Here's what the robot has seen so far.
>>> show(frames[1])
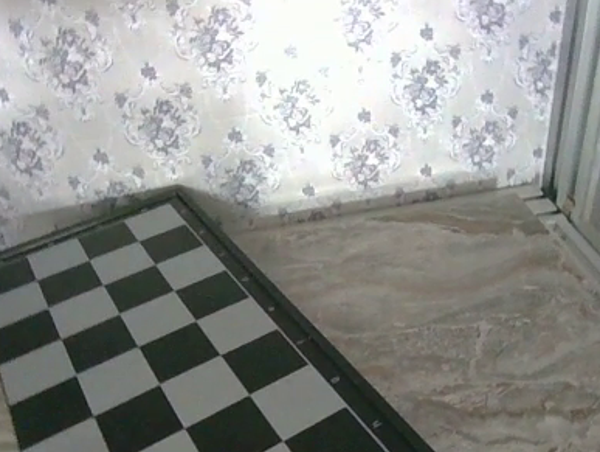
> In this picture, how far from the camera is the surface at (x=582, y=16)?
Depth: 51.5 cm.
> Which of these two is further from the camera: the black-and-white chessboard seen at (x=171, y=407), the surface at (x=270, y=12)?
That's the surface at (x=270, y=12).
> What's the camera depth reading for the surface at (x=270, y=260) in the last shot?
Around 51.7 cm.
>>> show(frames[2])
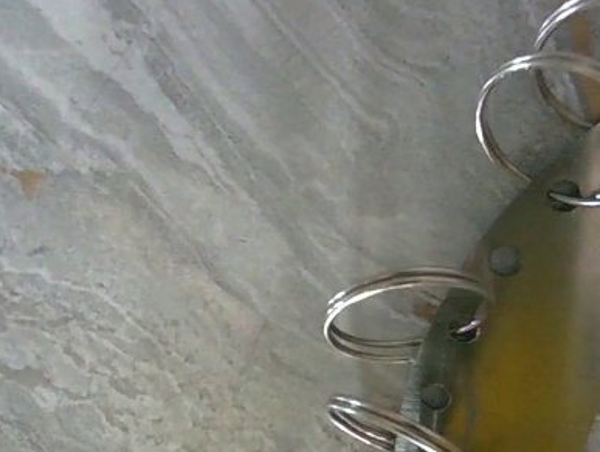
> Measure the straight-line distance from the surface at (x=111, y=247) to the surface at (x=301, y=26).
About 4.6 cm apart.
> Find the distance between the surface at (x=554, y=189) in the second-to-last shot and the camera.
It's about 59.4 cm away.
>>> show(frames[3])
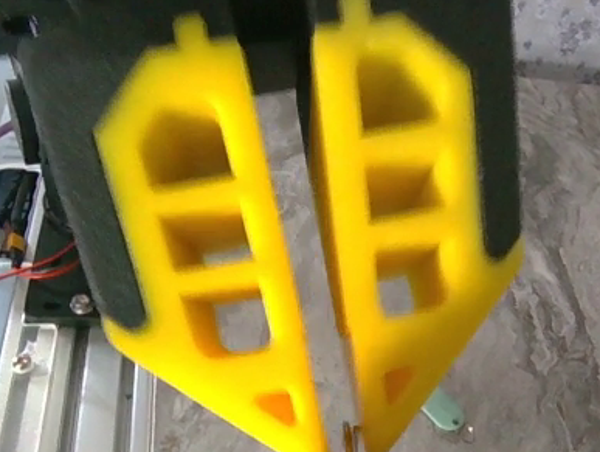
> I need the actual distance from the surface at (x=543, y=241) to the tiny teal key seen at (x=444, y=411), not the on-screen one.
Around 21.2 cm, point to point.
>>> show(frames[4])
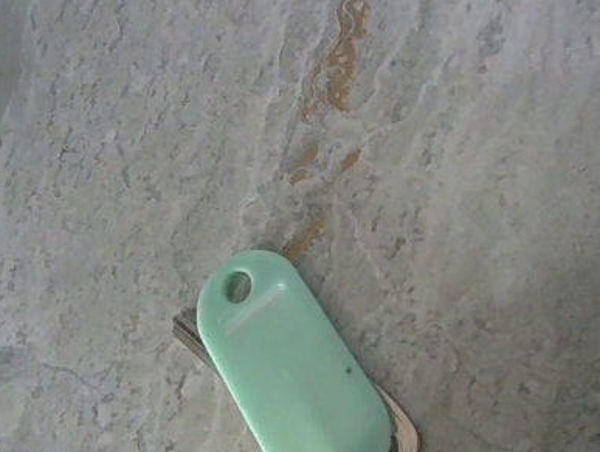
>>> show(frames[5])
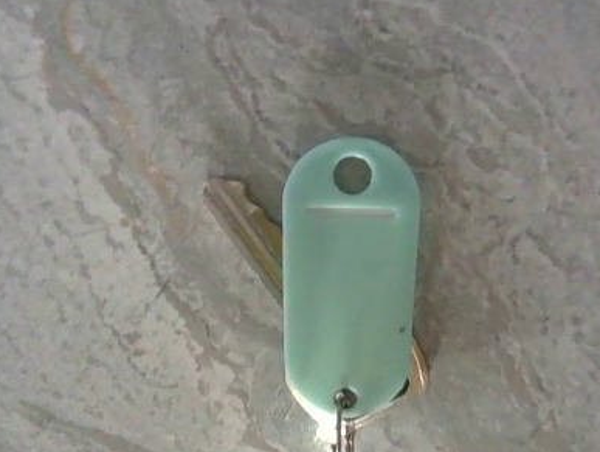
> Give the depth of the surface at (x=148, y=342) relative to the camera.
It's roughly 11.2 cm from the lens.
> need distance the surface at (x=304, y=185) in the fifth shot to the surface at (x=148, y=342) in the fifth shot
Best guess: 4.3 cm.
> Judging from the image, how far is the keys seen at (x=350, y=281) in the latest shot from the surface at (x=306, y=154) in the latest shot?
I'd say 2.2 cm.
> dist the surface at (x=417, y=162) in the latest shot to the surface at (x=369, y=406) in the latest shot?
About 4.4 cm apart.
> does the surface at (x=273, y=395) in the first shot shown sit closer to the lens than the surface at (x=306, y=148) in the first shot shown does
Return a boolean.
True
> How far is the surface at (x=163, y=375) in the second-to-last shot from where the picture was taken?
About 11.9 cm from the camera.
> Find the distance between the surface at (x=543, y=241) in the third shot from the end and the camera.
The depth is 52.0 cm.
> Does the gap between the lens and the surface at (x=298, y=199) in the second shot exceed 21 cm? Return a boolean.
False
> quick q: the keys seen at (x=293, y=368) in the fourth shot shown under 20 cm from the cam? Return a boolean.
True
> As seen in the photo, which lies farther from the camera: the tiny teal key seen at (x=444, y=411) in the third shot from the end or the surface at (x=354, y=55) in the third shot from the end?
The tiny teal key seen at (x=444, y=411) in the third shot from the end sits farther back.
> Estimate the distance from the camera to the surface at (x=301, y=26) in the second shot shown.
The camera is 8.7 cm from the surface at (x=301, y=26) in the second shot shown.
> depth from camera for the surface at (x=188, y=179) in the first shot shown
55.8 cm.
